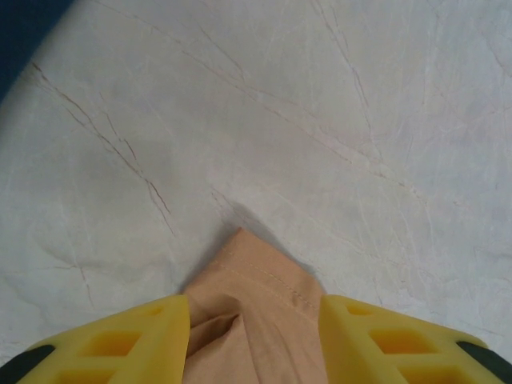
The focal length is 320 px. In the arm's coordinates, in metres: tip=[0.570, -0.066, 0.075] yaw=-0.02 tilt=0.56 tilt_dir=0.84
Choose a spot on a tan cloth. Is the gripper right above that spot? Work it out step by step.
Tan cloth: pixel (253, 300)
Going straight down, the gripper lands at: (213, 272)
Gap right in the image ≈ 0.018 m
Gap up in the image ≈ -0.016 m
Image right, in the arm's axes = (cos(yaw), sin(yaw)) = (cos(-0.02), sin(-0.02)) = (1.000, -0.020)
Image up, in the arm's axes = (-sin(yaw), cos(yaw)) = (0.020, 1.000)
Move = gap right × image right + gap up × image up = 0.018 × (1.000, -0.020) + (-0.016) × (0.020, 1.000) = (0.018, -0.016) m
New position = tip + move = (0.570, -0.066) + (0.018, -0.016) = (0.588, -0.082) m
Distance to move = √(0.018² + (-0.016)²) = 0.024 m
Lined up (within 0.02 m)? 0.024 ≥ 0.02, so no
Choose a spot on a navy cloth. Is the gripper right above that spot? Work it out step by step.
Navy cloth: pixel (27, 20)
Going straight down, the gripper lands at: (213, 272)
Gap right in the image ≈ -0.065 m
Gap up in the image ≈ 0.094 m
Image right, in the arm's axes = (cos(yaw), sin(yaw)) = (cos(-0.02), sin(-0.02)) = (1.000, -0.020)
Image up, in the arm's axes = (-sin(yaw), cos(yaw)) = (0.020, 1.000)
Move = gap right × image right + gap up × image up = -0.065 × (1.000, -0.020) + 0.094 × (0.020, 1.000) = (-0.063, 0.095) m
New position = tip + move = (0.570, -0.066) + (-0.063, 0.095) = (0.507, 0.029) m
Distance to move = √((-0.063)² + 0.095²) = 0.114 m
Lined up (within 0.02 m)? 0.114 ≥ 0.02, so no
